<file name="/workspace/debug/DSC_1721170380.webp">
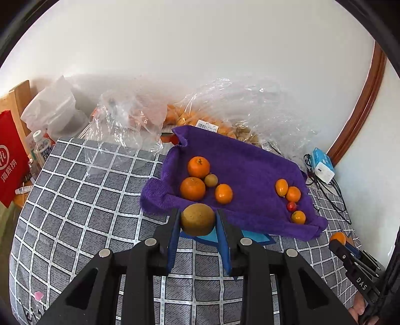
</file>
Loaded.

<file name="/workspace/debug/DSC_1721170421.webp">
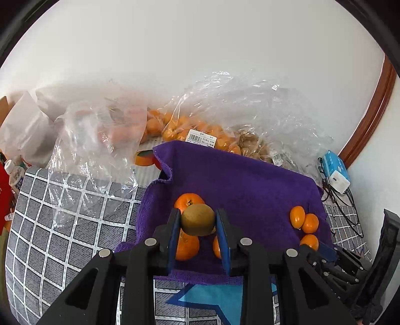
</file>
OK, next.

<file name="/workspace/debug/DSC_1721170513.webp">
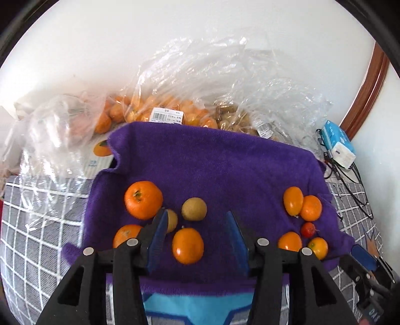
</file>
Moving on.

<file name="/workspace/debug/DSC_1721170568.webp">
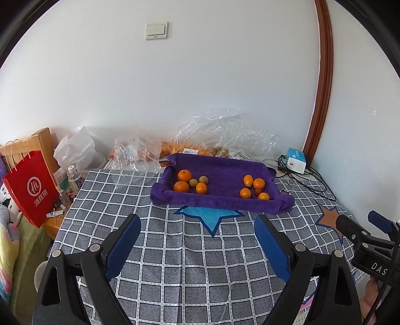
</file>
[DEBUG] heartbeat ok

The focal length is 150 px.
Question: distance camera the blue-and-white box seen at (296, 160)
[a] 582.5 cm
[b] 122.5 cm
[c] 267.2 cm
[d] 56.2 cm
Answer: d

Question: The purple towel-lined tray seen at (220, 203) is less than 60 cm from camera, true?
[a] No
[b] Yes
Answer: b

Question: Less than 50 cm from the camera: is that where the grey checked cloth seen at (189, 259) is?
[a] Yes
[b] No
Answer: a

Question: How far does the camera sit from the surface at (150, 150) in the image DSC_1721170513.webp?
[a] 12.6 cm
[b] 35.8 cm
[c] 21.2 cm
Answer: c

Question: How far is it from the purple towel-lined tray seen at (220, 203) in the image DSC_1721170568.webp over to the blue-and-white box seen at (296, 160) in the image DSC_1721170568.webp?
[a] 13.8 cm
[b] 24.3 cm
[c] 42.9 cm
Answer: c

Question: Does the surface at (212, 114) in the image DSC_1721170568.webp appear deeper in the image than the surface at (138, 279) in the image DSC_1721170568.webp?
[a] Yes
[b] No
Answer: a

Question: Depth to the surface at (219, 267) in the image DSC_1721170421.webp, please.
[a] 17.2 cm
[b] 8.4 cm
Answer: a

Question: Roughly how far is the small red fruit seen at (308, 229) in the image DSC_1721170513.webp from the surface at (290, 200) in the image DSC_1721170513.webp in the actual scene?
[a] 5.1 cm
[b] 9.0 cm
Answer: a

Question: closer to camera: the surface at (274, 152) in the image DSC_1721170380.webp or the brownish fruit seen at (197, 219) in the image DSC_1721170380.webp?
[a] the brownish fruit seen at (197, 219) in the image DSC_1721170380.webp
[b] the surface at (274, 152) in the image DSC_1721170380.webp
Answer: a

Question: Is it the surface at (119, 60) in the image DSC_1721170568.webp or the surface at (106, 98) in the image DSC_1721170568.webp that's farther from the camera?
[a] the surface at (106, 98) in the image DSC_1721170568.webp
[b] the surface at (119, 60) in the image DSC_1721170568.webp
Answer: a

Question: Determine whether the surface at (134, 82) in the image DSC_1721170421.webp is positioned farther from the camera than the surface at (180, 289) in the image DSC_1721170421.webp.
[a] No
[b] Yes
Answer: b

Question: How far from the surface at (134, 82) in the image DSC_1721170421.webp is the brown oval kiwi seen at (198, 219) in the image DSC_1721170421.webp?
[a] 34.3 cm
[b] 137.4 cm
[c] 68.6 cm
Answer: a

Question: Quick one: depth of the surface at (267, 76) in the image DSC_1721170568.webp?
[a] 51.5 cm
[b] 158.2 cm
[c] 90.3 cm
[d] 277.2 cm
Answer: a

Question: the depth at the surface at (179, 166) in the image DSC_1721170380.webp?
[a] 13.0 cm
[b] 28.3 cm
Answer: b

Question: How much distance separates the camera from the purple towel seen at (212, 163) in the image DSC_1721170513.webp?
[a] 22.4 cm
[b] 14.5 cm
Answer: a

